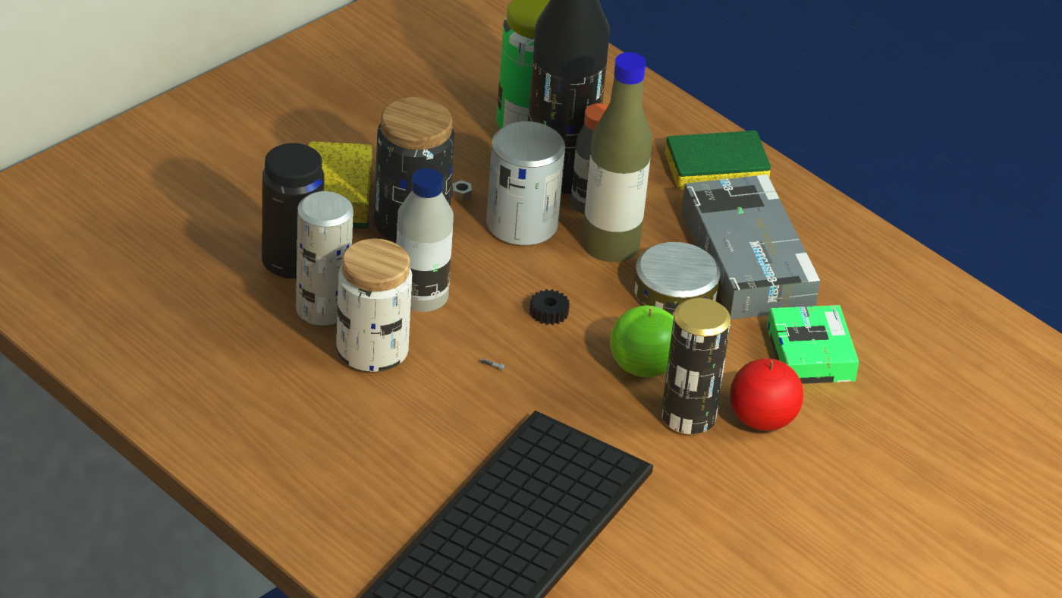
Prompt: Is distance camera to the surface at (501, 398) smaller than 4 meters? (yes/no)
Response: yes

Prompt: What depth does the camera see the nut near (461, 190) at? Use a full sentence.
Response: The camera is separated from the nut near (461, 190) by 3.04 meters.

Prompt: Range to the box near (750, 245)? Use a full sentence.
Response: The distance from the camera to the box near (750, 245) is 2.95 meters.

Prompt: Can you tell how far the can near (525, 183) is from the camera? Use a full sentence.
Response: The camera's distance to the can near (525, 183) comes out to 2.93 meters.

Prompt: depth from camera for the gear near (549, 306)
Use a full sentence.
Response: Looking through the camera, the gear near (549, 306) is about 2.90 meters away.

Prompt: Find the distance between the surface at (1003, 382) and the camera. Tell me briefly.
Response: The surface at (1003, 382) is at a depth of 2.88 meters.

